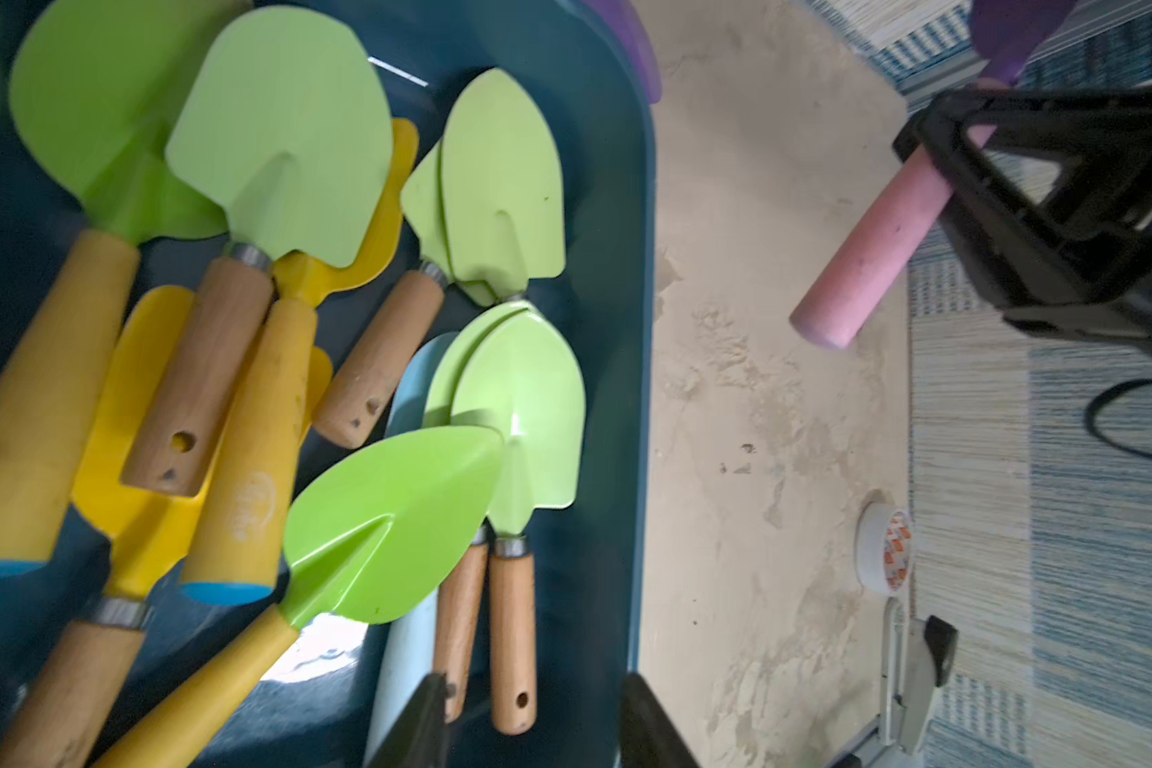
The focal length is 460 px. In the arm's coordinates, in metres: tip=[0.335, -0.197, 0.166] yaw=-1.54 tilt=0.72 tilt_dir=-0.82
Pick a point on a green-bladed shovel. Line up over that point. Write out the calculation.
Green-bladed shovel: pixel (395, 518)
Spot straight below the gripper: (377, 515)
Gap right in the image: about 0.007 m
Gap up in the image: about -0.002 m
Image right, in the arm's axes = (cos(yaw), sin(yaw)) = (cos(-1.54), sin(-1.54)) = (0.031, -1.000)
Image up, in the arm's axes = (-sin(yaw), cos(yaw)) = (1.000, 0.031)
Move = gap right * image right + gap up * image up = 0.007 * (0.031, -1.000) + (-0.002) * (1.000, 0.031) = (-0.002, -0.007) m
Target = tip + move = (0.335, -0.197) + (-0.002, -0.007) = (0.333, -0.204) m
Length of the move = sqrt((-0.002)^2 + (-0.007)^2) = 0.007 m
Lined up to begin with (within 0.02 m)? 0.007 < 0.02, so yes
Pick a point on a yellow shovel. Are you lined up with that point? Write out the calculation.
Yellow shovel: pixel (107, 459)
Spot straight below the gripper: (377, 515)
Gap right in the image: about -0.089 m
Gap up in the image: about 0.031 m
Image right, in the arm's axes = (cos(yaw), sin(yaw)) = (cos(-1.54), sin(-1.54)) = (0.031, -1.000)
Image up, in the arm's axes = (-sin(yaw), cos(yaw)) = (1.000, 0.031)
Move = gap right * image right + gap up * image up = -0.089 * (0.031, -1.000) + 0.031 * (1.000, 0.031) = (0.028, 0.090) m
Target = tip + move = (0.335, -0.197) + (0.028, 0.090) = (0.363, -0.107) m
Length of the move = sqrt(0.028^2 + 0.090^2) = 0.094 m
Lined up (within 0.02 m)? 0.094 >= 0.02, so no
